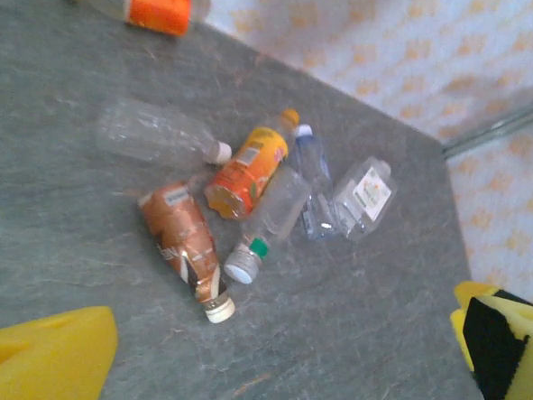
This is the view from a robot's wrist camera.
In the image, the sideways direction toward the white cap near <217, 314> for the gripper is left.
Vertical direction of the orange-labelled bottle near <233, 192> from the white cap near <217, 314> in the frame: up
To align with the gripper, the orange-labelled bottle must be shifted in the image frame to the right.
